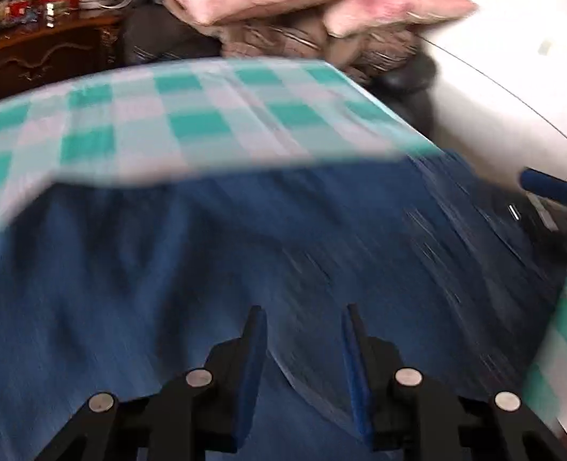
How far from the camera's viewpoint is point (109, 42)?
802mm

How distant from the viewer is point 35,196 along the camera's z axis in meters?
0.173

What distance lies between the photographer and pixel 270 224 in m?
0.202

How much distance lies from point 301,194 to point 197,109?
198 millimetres

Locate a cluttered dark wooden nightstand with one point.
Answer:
(40, 54)

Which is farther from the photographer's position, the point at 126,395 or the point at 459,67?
the point at 459,67

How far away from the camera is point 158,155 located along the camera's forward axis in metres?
0.278

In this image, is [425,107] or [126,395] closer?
[126,395]

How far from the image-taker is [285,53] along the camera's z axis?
2.250ft

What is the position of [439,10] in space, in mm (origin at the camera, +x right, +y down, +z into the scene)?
(435, -643, 726)

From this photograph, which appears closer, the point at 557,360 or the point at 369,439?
the point at 369,439

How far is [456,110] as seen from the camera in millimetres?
922

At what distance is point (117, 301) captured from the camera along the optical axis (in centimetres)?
15.2

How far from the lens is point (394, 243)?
211 mm

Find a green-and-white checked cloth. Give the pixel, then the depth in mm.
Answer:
[180,119], 326 mm

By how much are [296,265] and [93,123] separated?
0.273 meters

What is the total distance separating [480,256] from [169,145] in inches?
11.13

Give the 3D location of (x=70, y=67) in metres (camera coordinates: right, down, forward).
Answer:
(-0.659, -0.494, 0.766)
